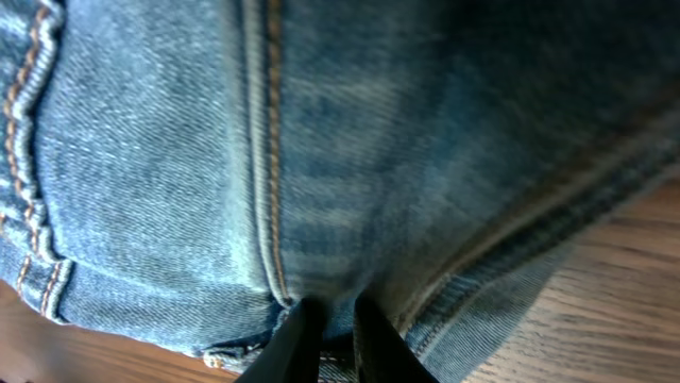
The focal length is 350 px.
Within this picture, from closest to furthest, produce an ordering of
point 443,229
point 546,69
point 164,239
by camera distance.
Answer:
point 546,69 → point 443,229 → point 164,239

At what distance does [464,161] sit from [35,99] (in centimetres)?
13.6

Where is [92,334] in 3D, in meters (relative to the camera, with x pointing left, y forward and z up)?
(0.173, 0.241, -0.102)

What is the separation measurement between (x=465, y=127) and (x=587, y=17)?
0.03 m

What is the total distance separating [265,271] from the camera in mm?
103

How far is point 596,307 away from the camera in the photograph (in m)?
0.08

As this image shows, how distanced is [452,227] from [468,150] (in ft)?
0.07

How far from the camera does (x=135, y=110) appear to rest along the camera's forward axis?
99 millimetres

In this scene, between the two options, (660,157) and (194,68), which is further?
(194,68)

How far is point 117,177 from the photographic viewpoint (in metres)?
0.11

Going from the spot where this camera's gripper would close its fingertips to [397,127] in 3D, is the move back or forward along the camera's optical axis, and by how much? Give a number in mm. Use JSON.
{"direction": "back", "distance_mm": 18}

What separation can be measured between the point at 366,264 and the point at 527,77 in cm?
5.8

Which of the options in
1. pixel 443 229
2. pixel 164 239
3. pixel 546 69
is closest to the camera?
pixel 546 69

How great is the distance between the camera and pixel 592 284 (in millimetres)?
81

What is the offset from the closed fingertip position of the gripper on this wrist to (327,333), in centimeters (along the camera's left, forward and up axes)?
(0.2, 0.5, -0.7)

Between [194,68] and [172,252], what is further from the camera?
[172,252]

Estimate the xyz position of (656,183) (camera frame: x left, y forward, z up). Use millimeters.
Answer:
(-62, 66, 1)

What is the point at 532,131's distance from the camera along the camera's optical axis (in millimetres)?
68

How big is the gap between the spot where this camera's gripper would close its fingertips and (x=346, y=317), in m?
0.005

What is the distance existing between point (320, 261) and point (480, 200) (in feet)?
0.15

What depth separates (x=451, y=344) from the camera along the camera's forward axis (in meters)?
0.10

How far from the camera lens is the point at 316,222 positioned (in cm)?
9.1

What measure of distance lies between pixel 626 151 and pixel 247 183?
0.276 ft

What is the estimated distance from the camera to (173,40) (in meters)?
0.09

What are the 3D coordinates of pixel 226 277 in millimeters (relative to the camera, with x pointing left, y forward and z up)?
(35, 111, -28)

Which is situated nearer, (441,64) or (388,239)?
(441,64)

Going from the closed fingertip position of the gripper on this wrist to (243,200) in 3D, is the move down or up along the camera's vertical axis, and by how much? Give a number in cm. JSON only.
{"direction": "up", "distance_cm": 3.2}
